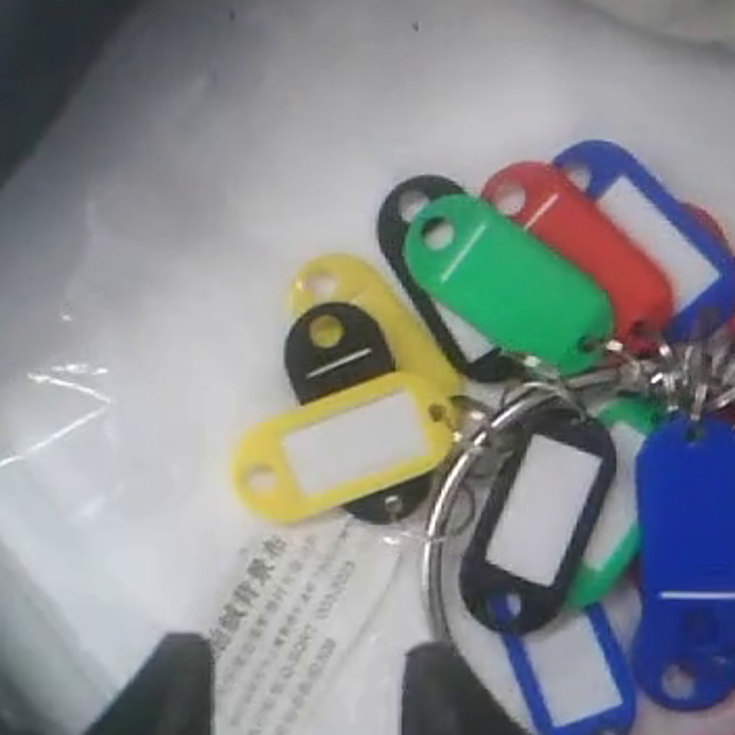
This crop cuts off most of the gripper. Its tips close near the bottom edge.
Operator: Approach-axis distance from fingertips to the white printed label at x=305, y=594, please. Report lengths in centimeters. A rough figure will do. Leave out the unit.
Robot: 9
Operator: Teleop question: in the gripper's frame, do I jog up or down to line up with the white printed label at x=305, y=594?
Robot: down
